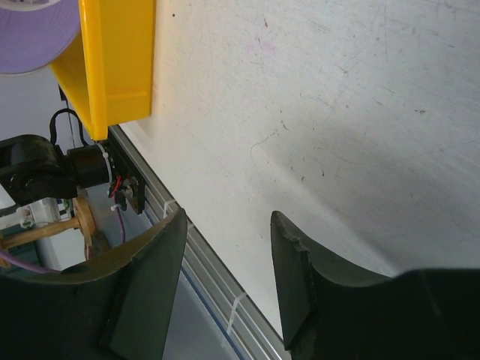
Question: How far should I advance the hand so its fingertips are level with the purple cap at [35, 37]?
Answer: 222 mm.

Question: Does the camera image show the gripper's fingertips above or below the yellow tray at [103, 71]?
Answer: Below.

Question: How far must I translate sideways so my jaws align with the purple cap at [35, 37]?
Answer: 205 mm to the left.

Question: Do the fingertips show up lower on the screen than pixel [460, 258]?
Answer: No.

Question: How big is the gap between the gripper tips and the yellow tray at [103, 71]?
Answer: 184 mm.

